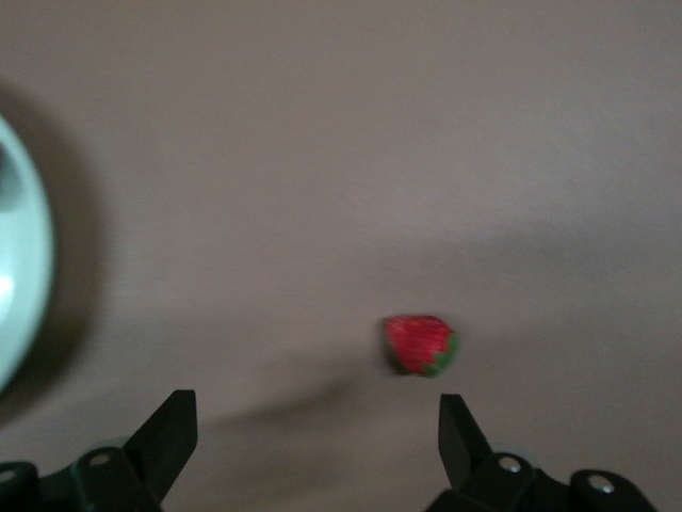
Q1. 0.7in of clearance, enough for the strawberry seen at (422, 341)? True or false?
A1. False.

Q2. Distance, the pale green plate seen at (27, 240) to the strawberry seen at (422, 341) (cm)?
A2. Around 19.7cm, point to point.

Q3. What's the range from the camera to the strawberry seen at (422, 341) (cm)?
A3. Somewhere near 20.6cm.

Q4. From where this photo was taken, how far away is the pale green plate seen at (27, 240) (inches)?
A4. I'd estimate 7.7in.

